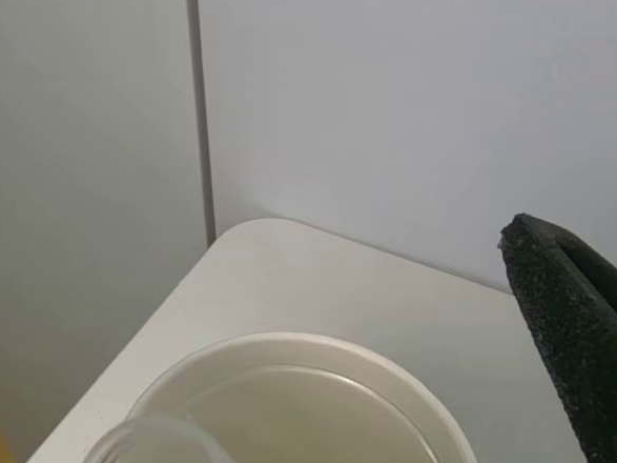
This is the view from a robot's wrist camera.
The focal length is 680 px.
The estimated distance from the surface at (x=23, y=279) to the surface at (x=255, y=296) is 35.9 cm.
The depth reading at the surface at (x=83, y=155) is 43.2 cm.
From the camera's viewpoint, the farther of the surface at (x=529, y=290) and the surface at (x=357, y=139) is the surface at (x=357, y=139).
